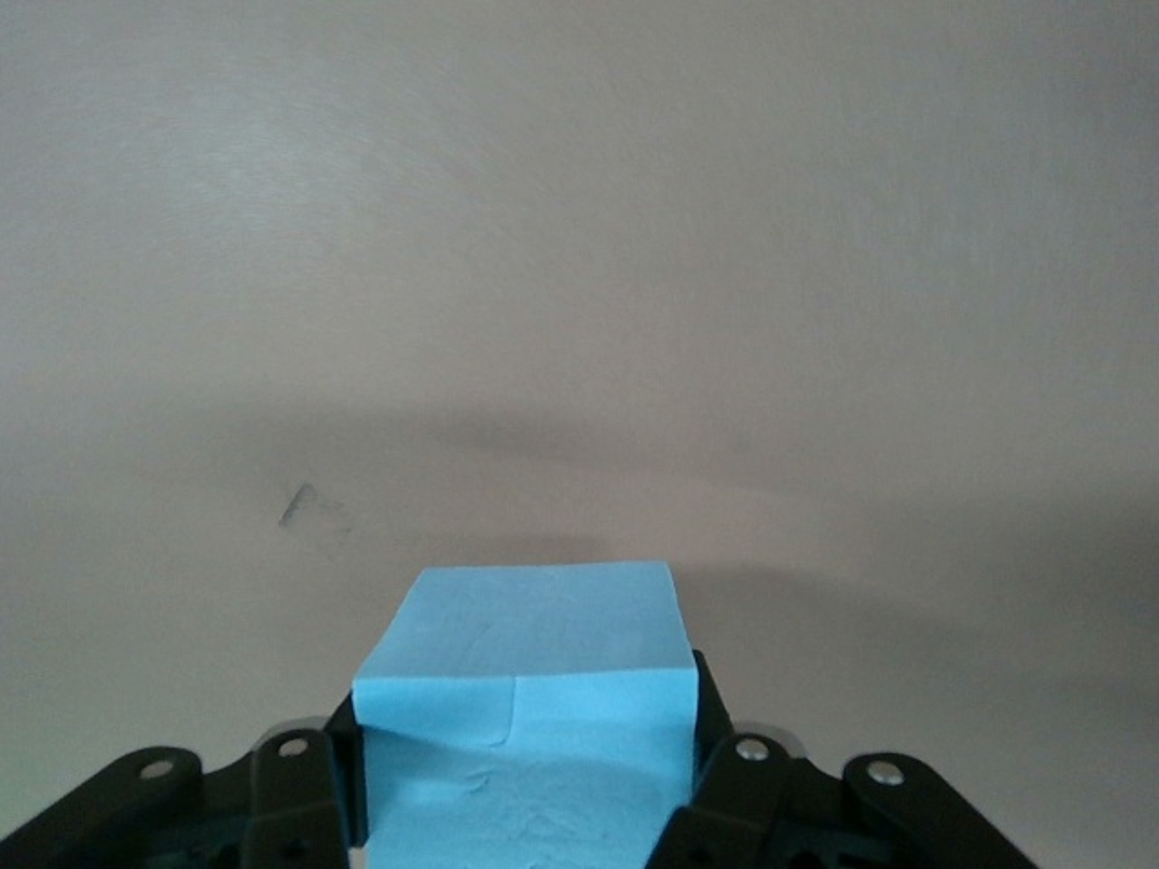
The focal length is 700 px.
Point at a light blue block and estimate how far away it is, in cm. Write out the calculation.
Pixel: (526, 696)
Opposite edges: (357, 716), (694, 716)
Span in the image = 694 - 357 = 337 px
Actual span ≈ 5.9 cm
Distance from the camera = focal length * actual span / span in the image = 700 * 5.9 / 337 = 12.3 cm
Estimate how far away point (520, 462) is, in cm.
23.1
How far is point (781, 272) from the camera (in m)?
0.208
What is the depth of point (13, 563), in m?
0.274
